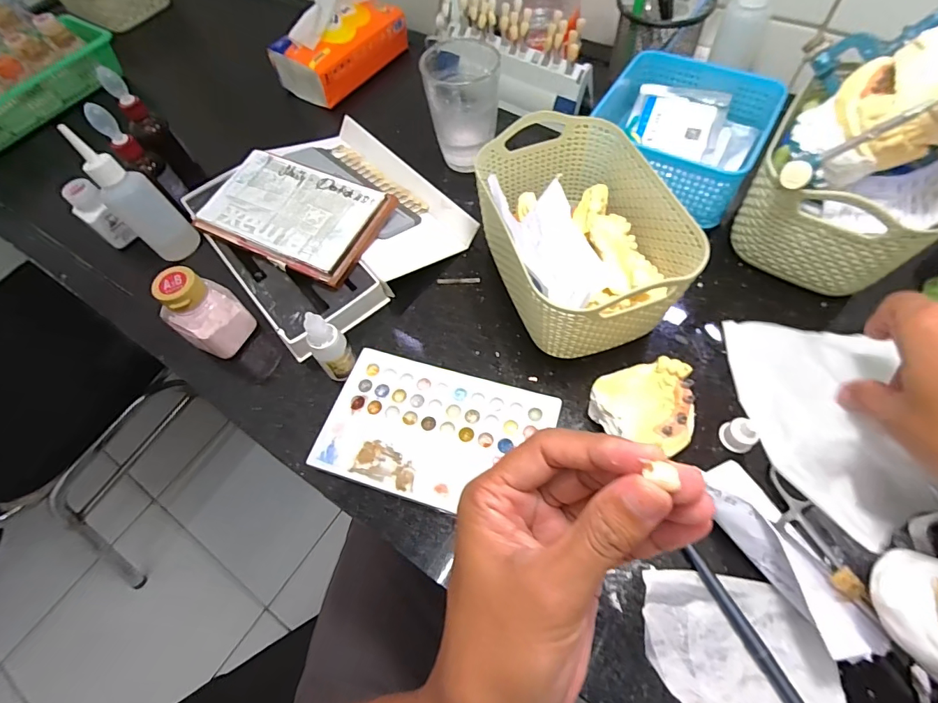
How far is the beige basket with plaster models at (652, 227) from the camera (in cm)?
33.5
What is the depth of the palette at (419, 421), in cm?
31.0
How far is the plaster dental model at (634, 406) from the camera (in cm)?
29.3
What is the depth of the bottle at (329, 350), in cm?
30.8
